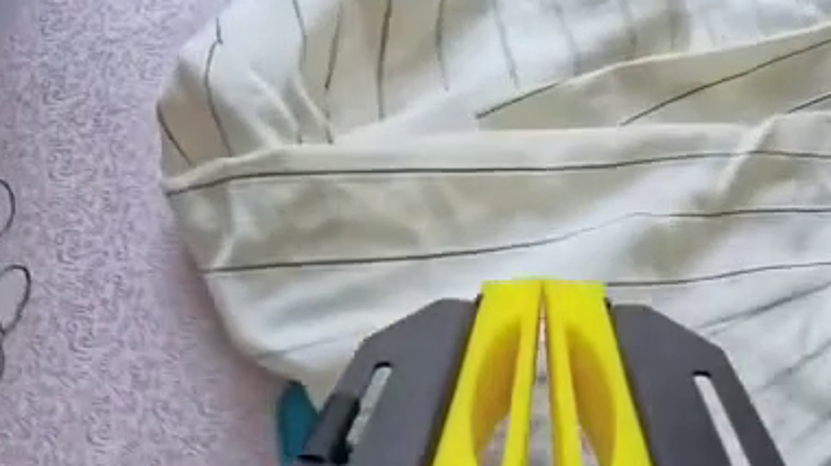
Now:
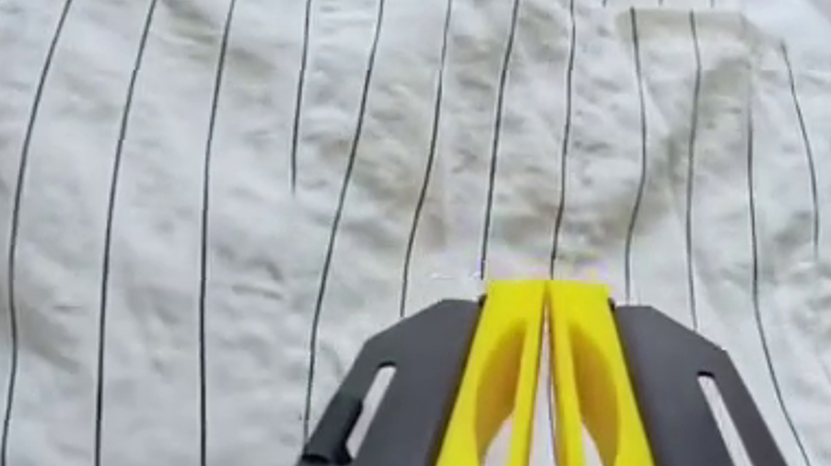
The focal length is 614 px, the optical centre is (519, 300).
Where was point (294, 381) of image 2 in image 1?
out of view
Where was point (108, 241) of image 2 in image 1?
hidden
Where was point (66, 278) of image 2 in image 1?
out of view
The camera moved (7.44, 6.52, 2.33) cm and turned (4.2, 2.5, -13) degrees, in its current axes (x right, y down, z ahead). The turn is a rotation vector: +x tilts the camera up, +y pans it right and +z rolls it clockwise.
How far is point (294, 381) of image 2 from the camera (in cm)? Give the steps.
Match in image 1: out of view, so can't triangulate
Depth by eye ~ 17.7 cm
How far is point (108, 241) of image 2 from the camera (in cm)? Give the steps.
Match in image 1: hidden, so can't triangulate
Depth by eye ~ 15.8 cm
